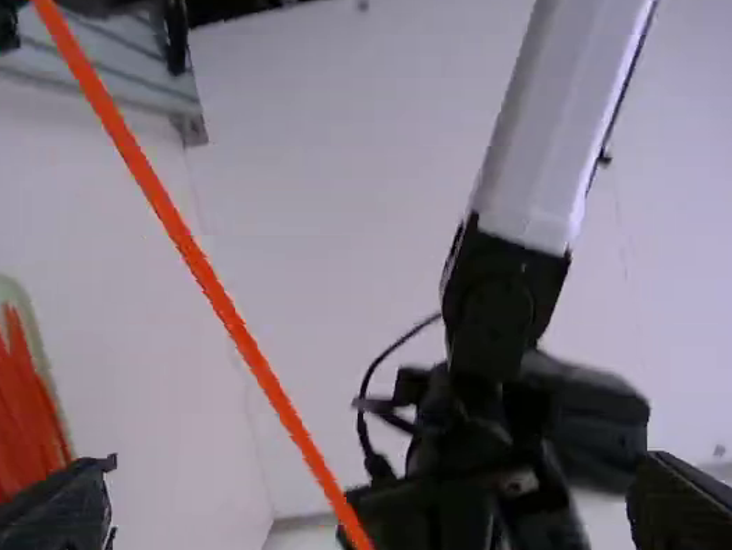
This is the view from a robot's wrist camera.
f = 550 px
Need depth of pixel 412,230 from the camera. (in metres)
Estimated at 0.794 metres.
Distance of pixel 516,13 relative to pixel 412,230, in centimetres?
Roughly 32.2 centimetres.
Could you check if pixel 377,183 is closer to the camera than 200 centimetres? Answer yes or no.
yes
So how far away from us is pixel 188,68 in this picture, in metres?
Pixel 188,68 sits about 0.769 metres away.
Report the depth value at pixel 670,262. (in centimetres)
I'd estimate 76.7 centimetres.
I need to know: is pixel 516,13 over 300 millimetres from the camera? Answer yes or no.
yes
